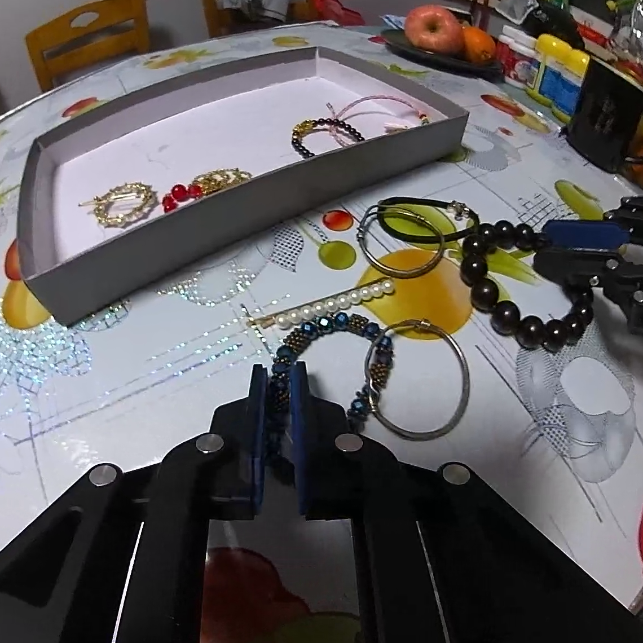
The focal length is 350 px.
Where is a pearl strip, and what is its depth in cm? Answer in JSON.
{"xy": [382, 286], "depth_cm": 15.6}
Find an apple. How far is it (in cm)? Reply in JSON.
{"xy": [432, 29], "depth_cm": 34.5}
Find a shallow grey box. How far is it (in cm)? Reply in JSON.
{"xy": [75, 286], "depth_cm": 13.5}
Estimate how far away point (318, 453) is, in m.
0.08
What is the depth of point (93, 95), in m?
0.36
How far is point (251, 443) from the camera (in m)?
0.08
